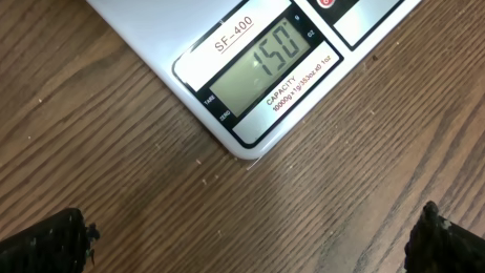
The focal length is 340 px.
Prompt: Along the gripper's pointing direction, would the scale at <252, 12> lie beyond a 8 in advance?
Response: No

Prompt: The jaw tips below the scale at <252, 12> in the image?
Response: Yes

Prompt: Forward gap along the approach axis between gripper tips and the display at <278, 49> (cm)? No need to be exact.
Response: 9 cm

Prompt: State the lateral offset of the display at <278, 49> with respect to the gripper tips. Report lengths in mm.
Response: Right 12 mm

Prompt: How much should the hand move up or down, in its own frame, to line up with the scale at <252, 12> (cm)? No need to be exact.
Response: Up 4 cm

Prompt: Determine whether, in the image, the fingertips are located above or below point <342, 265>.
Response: Above

